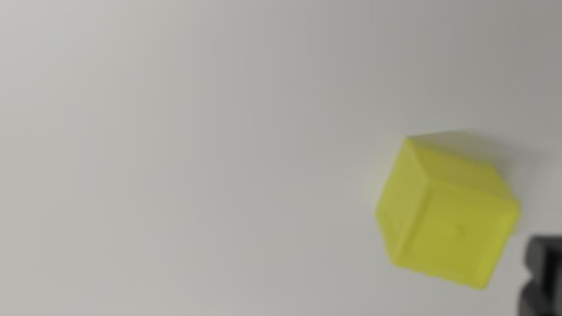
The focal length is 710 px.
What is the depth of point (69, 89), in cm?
41.6
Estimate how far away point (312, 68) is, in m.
0.41
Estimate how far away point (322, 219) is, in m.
0.44
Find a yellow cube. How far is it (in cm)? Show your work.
Location: (449, 213)
Endpoints: (383, 194), (507, 236)
Size in the image = sqrt((507 - 383)**2 + (236 - 194)**2) = 131 px
Actual size ~ 7.2 cm
Depth = focal length * actual size / size in the image = 710 * 7.2 / 131 = 39.0 cm
